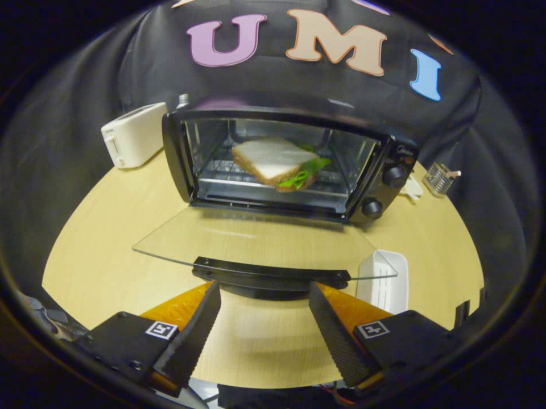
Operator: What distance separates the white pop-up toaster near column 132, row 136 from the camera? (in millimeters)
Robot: 334 millimeters
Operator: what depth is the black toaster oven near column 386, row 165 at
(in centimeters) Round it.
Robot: 21 centimeters
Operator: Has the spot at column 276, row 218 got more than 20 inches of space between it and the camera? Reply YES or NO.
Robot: NO
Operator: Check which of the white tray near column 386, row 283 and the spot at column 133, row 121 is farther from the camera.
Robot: The spot at column 133, row 121
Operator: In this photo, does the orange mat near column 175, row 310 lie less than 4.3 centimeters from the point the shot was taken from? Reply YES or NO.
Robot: NO
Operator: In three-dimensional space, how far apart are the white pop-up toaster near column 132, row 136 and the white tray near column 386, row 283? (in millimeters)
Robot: 627 millimeters
